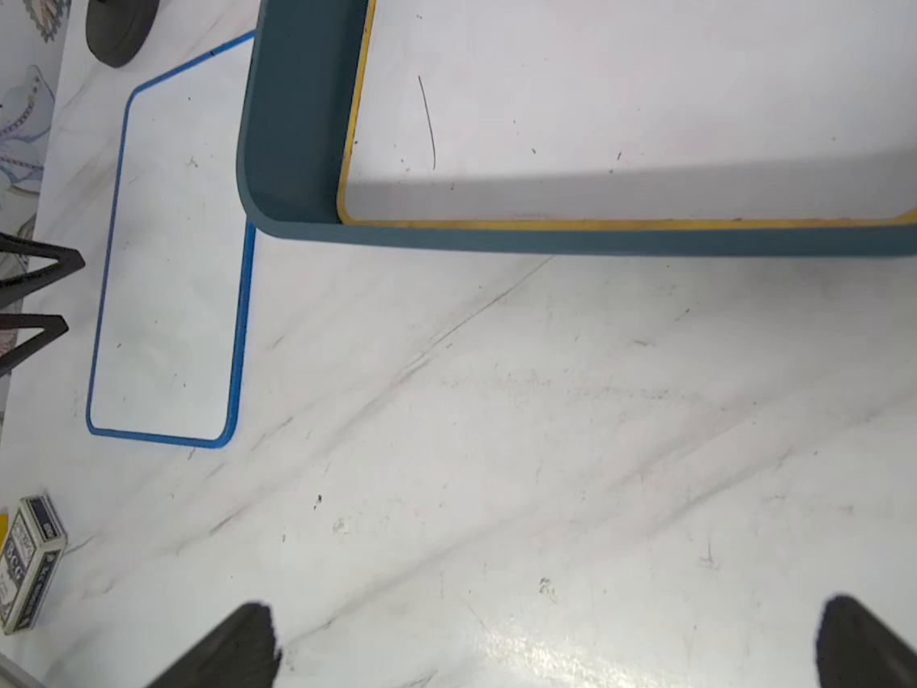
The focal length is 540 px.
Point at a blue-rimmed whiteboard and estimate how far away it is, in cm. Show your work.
Pixel: (180, 232)
Edges: (159, 441), (197, 57)
Size in pixels = √((197 - 159)² + (441 - 57)²) = 386 px
Real size ≈ 31.5 cm
Depth = focal length × real size / size in pixels = 540 × 31.5 / 386 = 44.1 cm
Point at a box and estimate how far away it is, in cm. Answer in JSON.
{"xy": [35, 540], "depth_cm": 48.2}
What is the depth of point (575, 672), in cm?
24.4
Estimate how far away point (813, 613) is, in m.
0.20
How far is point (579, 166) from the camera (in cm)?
27.5
